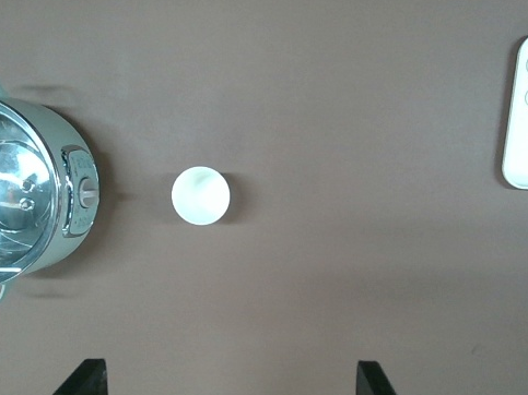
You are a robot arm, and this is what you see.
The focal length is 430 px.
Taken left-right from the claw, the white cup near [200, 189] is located 6.7 cm to the left.
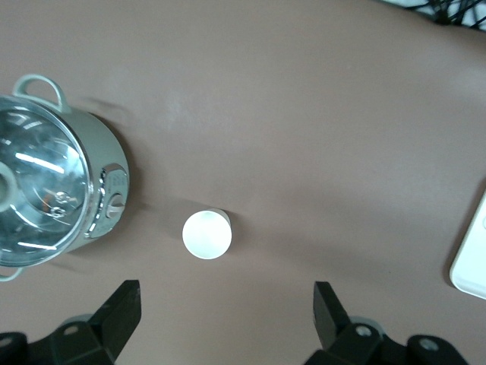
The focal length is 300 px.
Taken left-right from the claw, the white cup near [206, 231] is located 5.1 cm to the left.
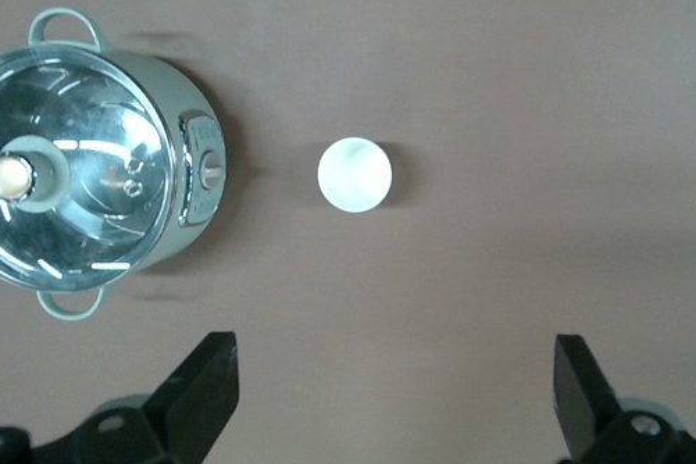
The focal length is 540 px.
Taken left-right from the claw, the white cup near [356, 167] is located 6.7 cm to the left.
